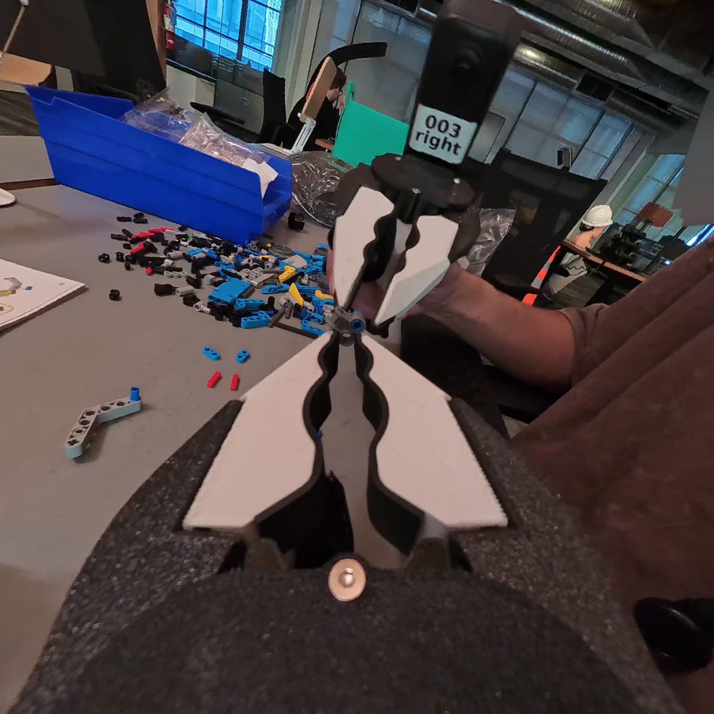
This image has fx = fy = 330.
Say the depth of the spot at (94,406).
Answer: Maybe 20.4cm.
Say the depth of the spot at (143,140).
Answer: Maybe 41.0cm.
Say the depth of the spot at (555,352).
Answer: Maybe 37.2cm.
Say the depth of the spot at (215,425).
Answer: Maybe 8.4cm.
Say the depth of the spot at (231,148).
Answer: Maybe 51.4cm.
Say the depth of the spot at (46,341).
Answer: Maybe 23.1cm.
